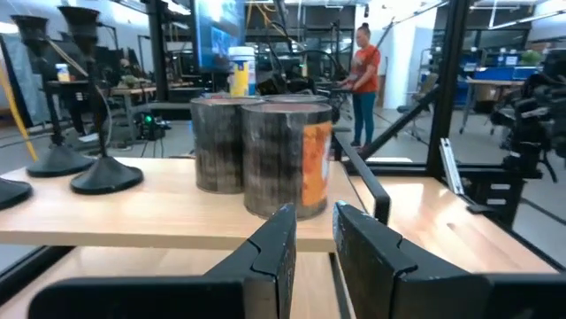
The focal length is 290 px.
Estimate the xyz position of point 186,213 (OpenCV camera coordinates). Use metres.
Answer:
(-0.083, 0.042, 0.240)

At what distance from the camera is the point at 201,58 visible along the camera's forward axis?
1051 millimetres

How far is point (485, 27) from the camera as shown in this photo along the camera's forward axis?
456.8cm

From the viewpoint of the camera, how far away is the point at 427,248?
44.6cm

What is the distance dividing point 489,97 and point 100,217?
6062 millimetres

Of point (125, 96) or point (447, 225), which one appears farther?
point (125, 96)

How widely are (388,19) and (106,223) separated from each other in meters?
5.490

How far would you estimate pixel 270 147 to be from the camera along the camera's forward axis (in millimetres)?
212

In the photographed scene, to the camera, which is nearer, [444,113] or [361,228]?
[361,228]

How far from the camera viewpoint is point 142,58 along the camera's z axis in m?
5.130

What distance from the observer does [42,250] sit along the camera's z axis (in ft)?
1.326

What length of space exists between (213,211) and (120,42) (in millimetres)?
5760

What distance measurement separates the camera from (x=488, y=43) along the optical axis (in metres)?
4.630

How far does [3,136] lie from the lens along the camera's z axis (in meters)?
4.345

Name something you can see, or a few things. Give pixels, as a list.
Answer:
- person [364, 81]

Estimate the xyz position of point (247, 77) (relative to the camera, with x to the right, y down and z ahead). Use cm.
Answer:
(-16.0, -35.8, 120.5)

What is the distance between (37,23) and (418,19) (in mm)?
5468

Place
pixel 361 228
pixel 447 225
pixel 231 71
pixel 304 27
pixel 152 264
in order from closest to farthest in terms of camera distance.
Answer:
1. pixel 361 228
2. pixel 152 264
3. pixel 447 225
4. pixel 231 71
5. pixel 304 27
